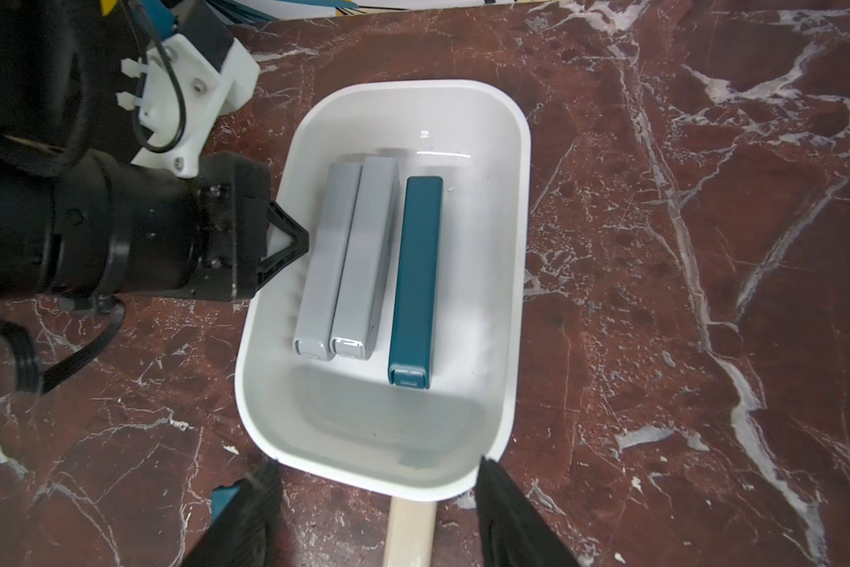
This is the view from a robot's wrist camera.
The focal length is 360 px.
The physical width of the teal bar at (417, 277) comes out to 1.1 in.
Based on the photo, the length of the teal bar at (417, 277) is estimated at 5.6 in.
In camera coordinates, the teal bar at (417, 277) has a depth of 9.6 in.
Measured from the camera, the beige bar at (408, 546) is 8.0 in away.
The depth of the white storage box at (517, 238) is 8.1 in.
